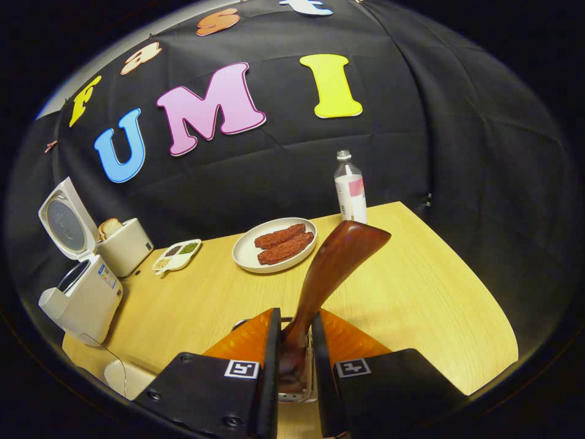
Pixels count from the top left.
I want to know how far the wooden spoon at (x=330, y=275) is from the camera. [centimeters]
The depth is 9.8 cm.

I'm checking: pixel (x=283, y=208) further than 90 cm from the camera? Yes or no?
No

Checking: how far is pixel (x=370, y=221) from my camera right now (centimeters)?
Somewhere near 44.1 cm.

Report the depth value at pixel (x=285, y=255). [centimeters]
About 38.7 cm from the camera.

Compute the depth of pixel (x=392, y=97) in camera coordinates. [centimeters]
50.1 cm from the camera.

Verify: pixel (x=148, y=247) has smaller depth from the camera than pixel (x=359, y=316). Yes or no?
No

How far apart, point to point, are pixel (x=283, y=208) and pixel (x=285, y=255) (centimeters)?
My estimate is 32.0 cm.

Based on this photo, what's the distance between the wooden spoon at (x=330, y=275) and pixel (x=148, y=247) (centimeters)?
approx 81.3 cm

